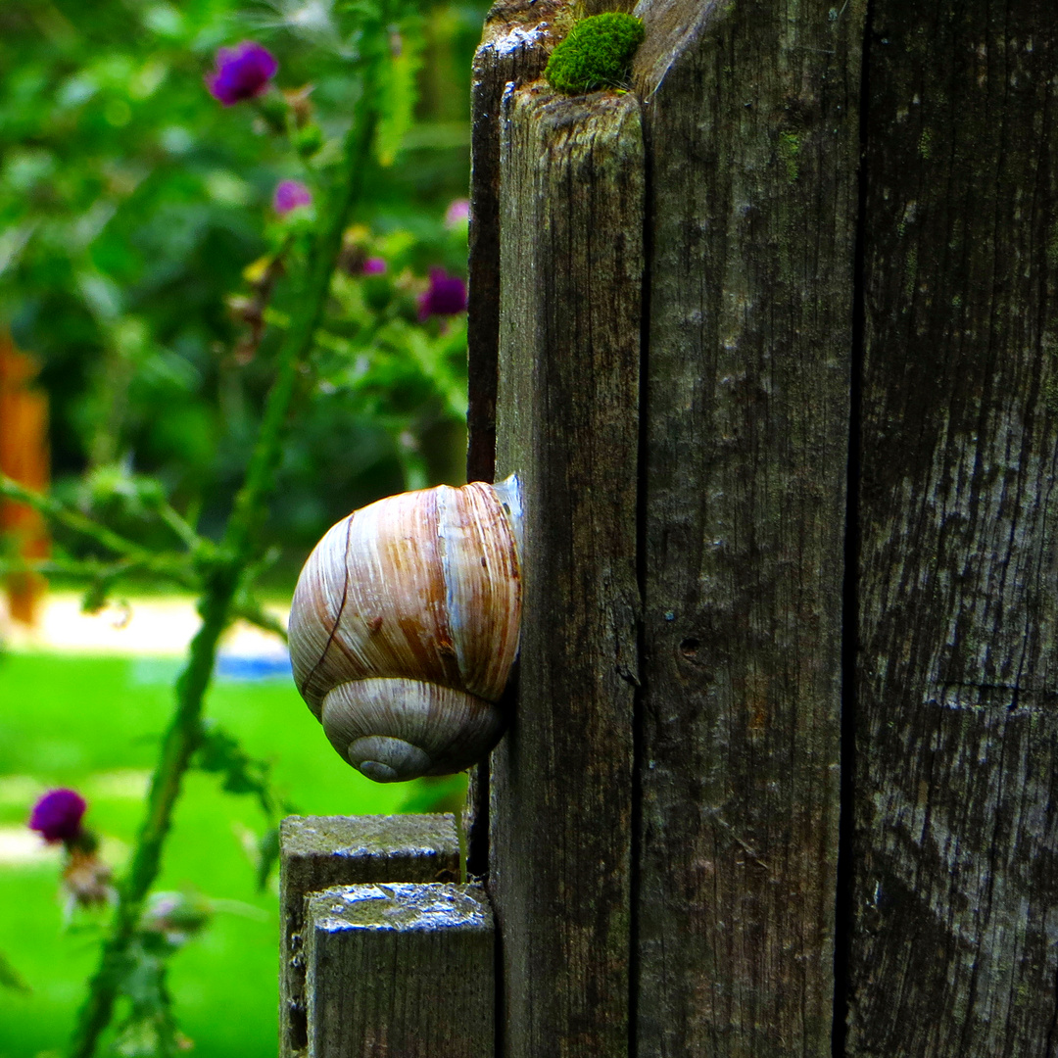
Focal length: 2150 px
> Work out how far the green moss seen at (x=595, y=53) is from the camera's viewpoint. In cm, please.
Roughly 28.5 cm.
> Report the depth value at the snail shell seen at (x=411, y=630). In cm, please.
Close to 28.5 cm.
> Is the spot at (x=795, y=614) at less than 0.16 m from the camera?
No.
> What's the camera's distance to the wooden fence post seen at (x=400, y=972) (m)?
That's 0.292 m.
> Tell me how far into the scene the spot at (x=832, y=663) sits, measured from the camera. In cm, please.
The camera is 27.8 cm from the spot at (x=832, y=663).
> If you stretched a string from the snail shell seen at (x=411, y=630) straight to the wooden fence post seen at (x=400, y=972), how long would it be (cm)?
Around 4.7 cm.
